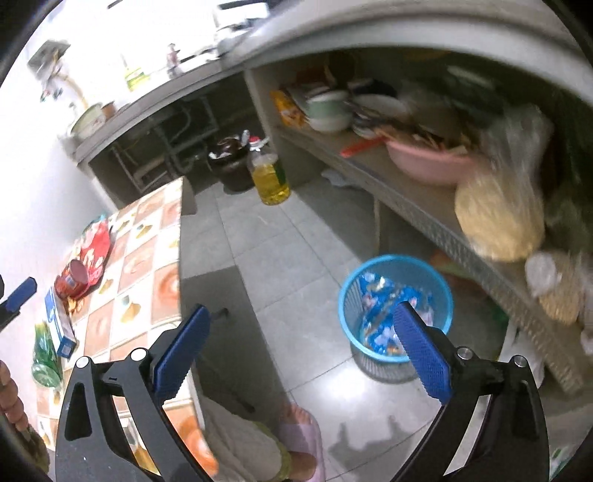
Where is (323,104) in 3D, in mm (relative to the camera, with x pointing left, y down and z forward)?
(-63, -431, 606)

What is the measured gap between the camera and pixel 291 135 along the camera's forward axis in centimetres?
82.2

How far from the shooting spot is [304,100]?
2.495ft

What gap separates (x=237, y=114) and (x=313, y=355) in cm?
134.8

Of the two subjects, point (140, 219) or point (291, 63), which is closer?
point (140, 219)

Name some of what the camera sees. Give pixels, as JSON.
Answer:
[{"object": "basket", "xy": [396, 308]}]

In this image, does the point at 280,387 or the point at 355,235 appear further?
the point at 355,235

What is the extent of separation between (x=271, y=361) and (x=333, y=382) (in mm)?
186

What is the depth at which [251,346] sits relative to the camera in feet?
2.095

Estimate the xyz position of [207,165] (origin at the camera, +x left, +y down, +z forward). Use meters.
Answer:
(0.635, -0.521, 1.364)

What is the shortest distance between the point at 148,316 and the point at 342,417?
1.667 feet

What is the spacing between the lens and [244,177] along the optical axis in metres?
1.179

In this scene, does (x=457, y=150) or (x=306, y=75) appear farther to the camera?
(x=306, y=75)

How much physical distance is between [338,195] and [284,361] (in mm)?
740

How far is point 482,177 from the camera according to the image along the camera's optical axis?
0.280m

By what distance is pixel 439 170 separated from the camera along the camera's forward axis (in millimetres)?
357

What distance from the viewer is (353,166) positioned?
21.07 inches

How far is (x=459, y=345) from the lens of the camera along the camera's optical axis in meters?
0.469
